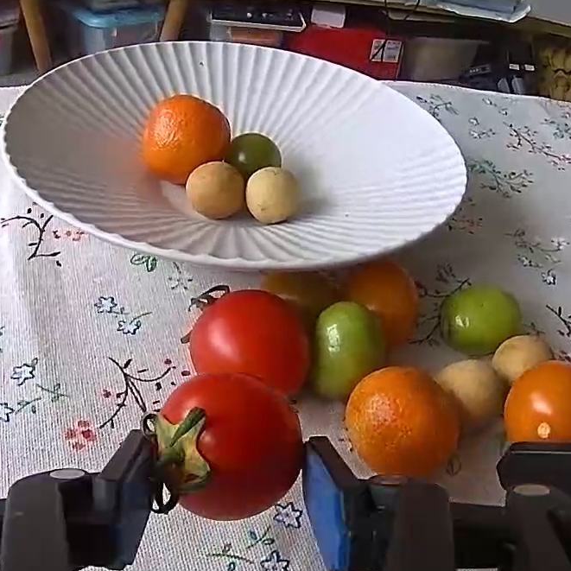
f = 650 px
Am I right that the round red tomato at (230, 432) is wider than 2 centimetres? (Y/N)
Y

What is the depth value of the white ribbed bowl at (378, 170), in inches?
About 11.4 inches

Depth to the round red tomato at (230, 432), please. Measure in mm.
About 140 millimetres

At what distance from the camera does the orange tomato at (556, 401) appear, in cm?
About 15.6 centimetres

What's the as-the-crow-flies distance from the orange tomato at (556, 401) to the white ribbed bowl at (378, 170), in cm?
About 16.1 centimetres

